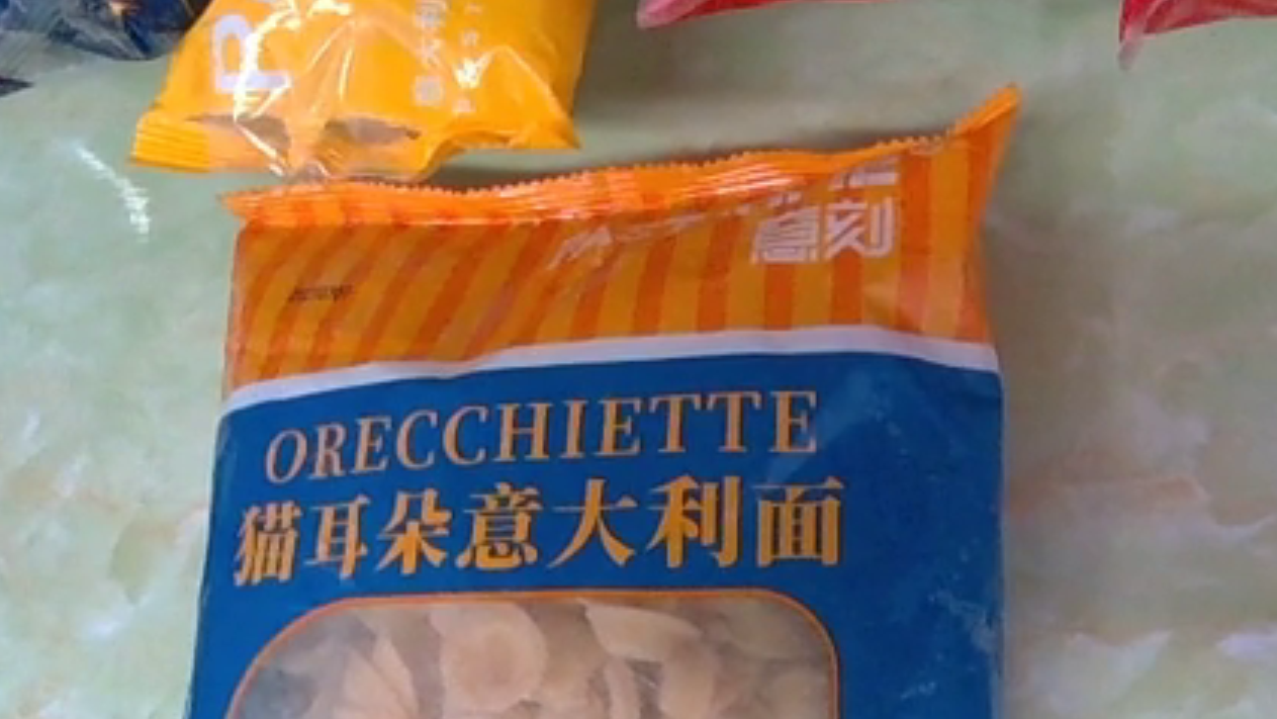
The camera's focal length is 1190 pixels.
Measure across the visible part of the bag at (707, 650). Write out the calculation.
True size ≈ 15.7 cm
Endpoints: (201, 643), (996, 654)
Apparent size = √((996 − 201)² + (654 − 643)²) = 795 px
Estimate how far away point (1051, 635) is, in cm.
24.7
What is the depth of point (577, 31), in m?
0.21
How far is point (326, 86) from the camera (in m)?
0.21
